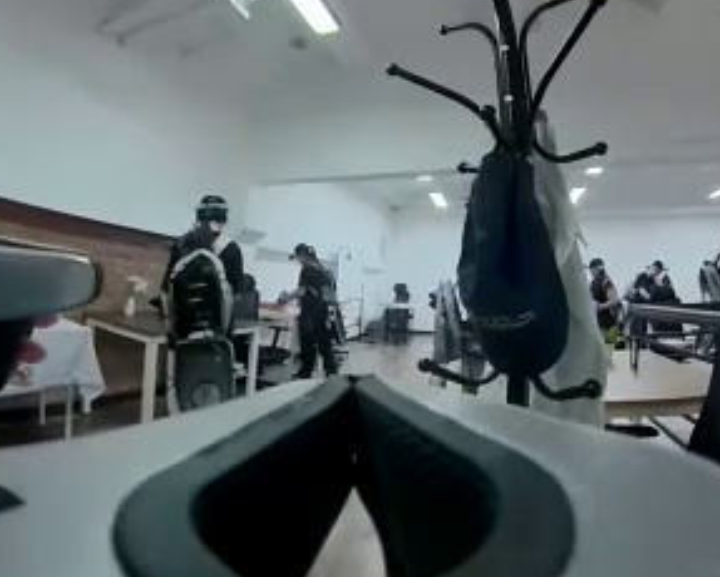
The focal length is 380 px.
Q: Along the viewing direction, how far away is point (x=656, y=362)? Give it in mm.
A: Its depth is about 1771 mm.
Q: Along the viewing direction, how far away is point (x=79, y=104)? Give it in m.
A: I'd say 2.106 m.
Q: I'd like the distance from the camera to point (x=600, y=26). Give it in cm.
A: Approximately 249.8 cm.
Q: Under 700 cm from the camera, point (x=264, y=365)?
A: yep
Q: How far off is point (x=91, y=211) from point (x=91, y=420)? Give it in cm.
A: It's about 152.9 cm.
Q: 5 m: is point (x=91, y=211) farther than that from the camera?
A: nope
